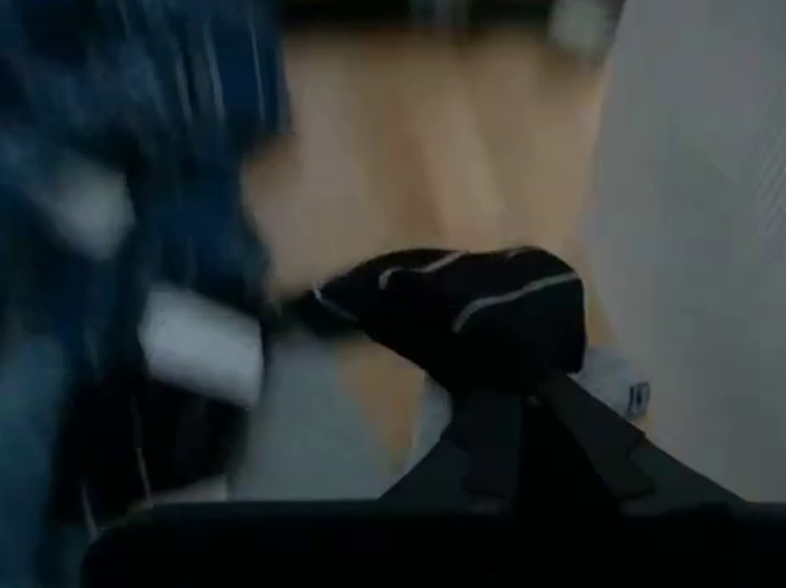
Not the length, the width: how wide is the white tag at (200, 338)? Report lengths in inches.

approximately 2.0 inches

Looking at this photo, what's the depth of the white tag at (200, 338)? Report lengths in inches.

approximately 8.6 inches

